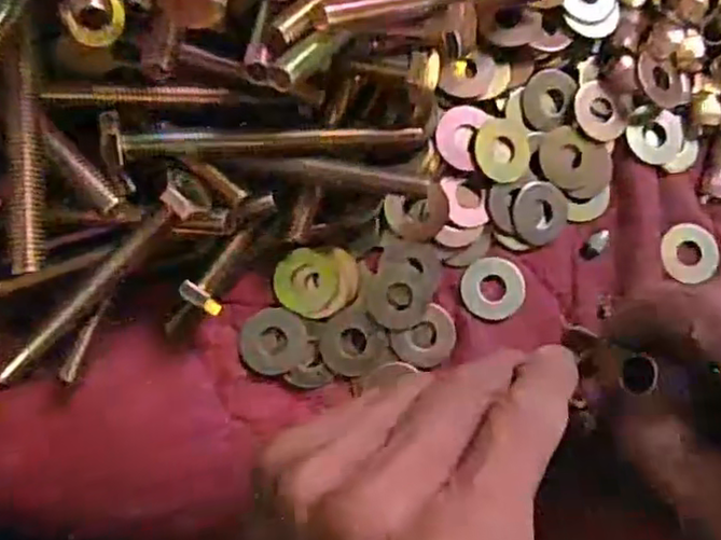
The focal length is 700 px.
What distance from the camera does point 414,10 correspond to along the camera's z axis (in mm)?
217

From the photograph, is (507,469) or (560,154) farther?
(560,154)

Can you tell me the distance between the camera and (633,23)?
27.2cm

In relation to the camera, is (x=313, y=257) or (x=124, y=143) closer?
(x=124, y=143)

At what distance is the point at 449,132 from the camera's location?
0.265 m

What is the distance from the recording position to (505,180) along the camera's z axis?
0.269 metres

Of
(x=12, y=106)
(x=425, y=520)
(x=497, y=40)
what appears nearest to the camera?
(x=425, y=520)

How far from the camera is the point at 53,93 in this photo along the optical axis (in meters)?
0.205

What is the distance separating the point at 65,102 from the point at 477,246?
0.497 feet

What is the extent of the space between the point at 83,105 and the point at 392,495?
14.3cm

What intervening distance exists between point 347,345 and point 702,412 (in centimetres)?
12.6

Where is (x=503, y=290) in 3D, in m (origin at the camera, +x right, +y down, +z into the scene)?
(0.056, 0.008, 0.269)

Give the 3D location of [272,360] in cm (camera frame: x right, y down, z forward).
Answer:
(-3.2, 3.4, 26.6)

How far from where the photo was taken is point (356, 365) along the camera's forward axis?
0.267m

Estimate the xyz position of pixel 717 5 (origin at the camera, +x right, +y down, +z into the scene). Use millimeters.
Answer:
(144, -106, 273)

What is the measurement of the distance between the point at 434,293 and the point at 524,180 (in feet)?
0.186

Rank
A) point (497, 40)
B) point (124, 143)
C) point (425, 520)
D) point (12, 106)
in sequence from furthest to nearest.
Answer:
1. point (497, 40)
2. point (124, 143)
3. point (12, 106)
4. point (425, 520)

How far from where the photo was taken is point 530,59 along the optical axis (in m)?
0.270

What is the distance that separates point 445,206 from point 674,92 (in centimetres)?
10.5

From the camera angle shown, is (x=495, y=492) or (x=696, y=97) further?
(x=696, y=97)

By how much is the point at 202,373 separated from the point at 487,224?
0.402 feet

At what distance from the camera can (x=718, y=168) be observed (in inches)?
11.02

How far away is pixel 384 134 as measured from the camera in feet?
0.802
